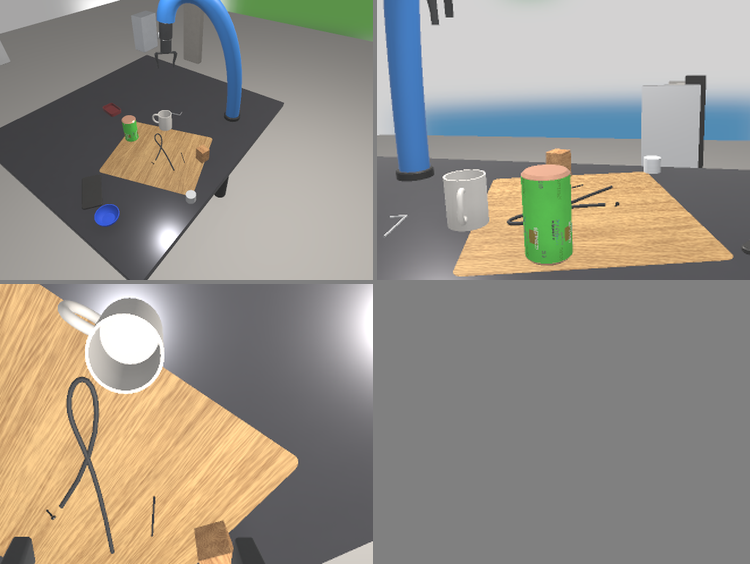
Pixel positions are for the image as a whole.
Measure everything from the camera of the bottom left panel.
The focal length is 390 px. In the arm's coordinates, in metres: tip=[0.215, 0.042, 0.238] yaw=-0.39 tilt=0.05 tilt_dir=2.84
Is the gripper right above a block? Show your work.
Block: pixel (214, 552)
Where the gripper would land: (149, 326)
Gap right in the picture ≈ 0.090 m
Gap up in the picture ≈ -0.260 m
Picture right, in the arm's axes = (cos(yaw), sin(yaw)) = (cos(-0.39), sin(-0.39)) = (0.925, -0.380)
Picture up, in the arm's axes = (-sin(yaw), cos(yaw)) = (0.380, 0.925)
Move = gap right × picture right + gap up × picture up = 0.090 × (0.925, -0.380) + (-0.260) × (0.380, 0.925) = (-0.016, -0.275) m
New position = tip + move = (0.215, 0.042) + (-0.016, -0.275) = (0.199, -0.233) m
Distance to move = √((-0.016)² + (-0.275)²) = 0.275 m
Lined up (within 0.02 m)? 0.275 ≥ 0.02, so no
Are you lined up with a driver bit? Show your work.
Driver bit: pixel (153, 515)
Where the gripper would land: (149, 326)
Gap right in the picture ≈ 0.012 m
Gap up in the picture ≈ -0.247 m
Picture right, in the arm's axes = (cos(yaw), sin(yaw)) = (cos(-0.39), sin(-0.39)) = (0.925, -0.380)
Picture up, in the arm's axes = (-sin(yaw), cos(yaw)) = (0.380, 0.925)
Move = gap right × picture right + gap up × picture up = 0.012 × (0.925, -0.380) + (-0.247) × (0.380, 0.925) = (-0.083, -0.233) m
New position = tip + move = (0.215, 0.042) + (-0.083, -0.233) = (0.132, -0.191) m
Distance to move = √((-0.083)² + (-0.233)²) = 0.247 m
Lined up (within 0.02 m)? 0.247 ≥ 0.02, so no
